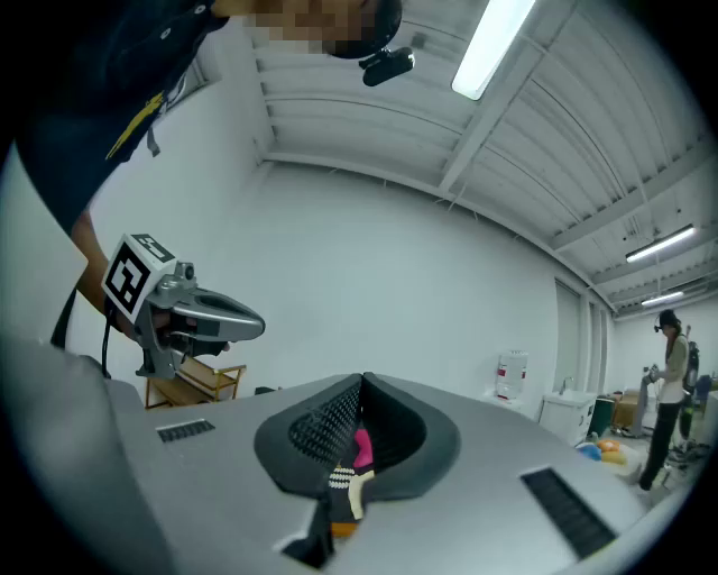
Operator: The point at (466, 427) or the point at (383, 405), farther from camera?
Robot: the point at (383, 405)
Operator: Determine whether the point at (377, 401) or the point at (307, 418) is closer to the camera.
Robot: The point at (307, 418) sits closer.
Operator: I want to know how far the point at (258, 420) is from the camera. Answer in inches.
Robot: Depth: 2.0 inches.
Operator: At what distance from the camera does the point at (449, 427) appear (inches)?
Robot: Roughly 1.9 inches.
